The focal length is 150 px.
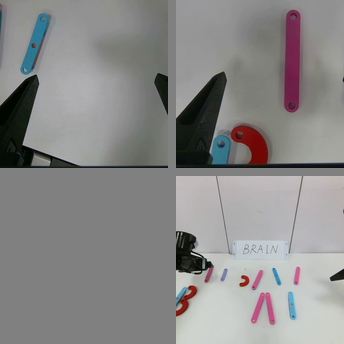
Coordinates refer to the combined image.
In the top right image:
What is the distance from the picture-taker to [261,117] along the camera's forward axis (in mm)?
196

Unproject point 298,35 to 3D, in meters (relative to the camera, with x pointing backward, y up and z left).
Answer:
(-0.185, 0.061, -0.049)

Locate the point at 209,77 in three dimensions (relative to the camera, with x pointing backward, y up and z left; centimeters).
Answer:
(-20.5, 0.9, 6.6)

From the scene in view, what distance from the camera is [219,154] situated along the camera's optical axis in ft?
0.616

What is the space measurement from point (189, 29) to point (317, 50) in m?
0.176

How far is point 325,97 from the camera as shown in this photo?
188 millimetres

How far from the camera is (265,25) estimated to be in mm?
202

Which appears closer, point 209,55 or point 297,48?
point 297,48

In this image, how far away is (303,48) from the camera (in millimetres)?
194

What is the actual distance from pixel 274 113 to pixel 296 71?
0.202ft

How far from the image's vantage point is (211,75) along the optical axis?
20.5 cm

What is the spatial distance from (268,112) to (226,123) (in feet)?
0.183

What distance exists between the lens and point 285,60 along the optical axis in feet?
0.612

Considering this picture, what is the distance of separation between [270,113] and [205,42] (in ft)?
0.427

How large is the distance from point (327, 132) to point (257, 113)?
3.66 inches

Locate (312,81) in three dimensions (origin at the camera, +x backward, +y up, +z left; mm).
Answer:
(-191, 4, -69)

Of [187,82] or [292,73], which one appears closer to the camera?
[292,73]

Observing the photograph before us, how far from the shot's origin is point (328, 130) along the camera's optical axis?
7.32 inches

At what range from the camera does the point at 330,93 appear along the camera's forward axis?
18.8cm

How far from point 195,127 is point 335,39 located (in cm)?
19.2
